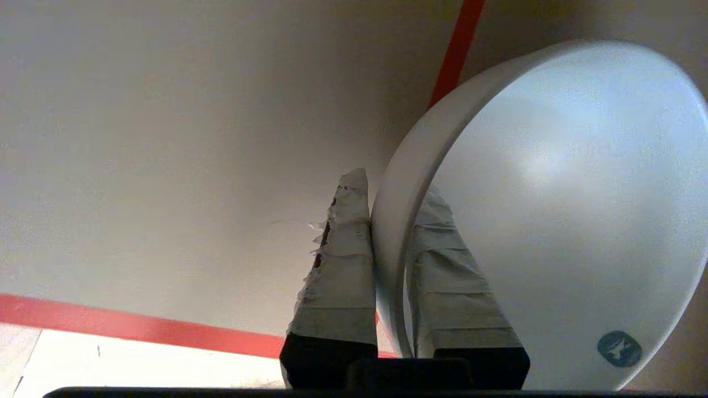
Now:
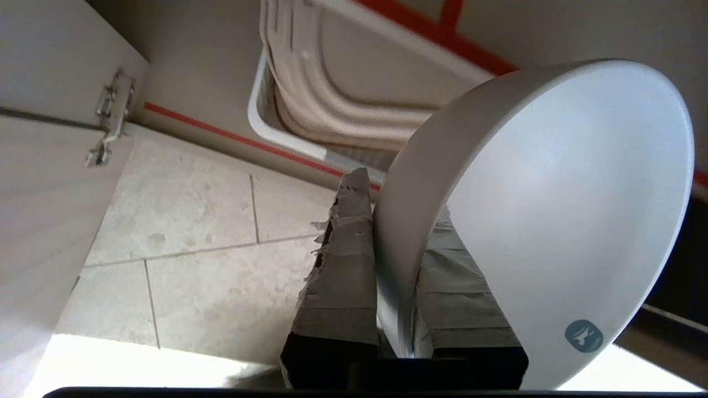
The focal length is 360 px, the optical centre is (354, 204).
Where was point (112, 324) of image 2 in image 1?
out of view
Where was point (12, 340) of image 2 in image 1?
out of view
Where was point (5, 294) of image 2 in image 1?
out of view
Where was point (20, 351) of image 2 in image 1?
out of view
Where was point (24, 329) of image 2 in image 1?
out of view
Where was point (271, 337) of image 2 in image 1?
out of view
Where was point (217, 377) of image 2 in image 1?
out of view
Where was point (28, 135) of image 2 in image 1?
out of view
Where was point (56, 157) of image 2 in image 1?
out of view
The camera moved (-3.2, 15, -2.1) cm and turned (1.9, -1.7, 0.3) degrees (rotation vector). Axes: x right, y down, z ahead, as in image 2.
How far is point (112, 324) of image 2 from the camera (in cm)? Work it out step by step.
In image 1: out of view, so can't triangulate
Estimated depth ≈ 58.1 cm
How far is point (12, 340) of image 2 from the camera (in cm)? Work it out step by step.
In image 1: out of view, so can't triangulate
Estimated depth ≈ 39.5 cm
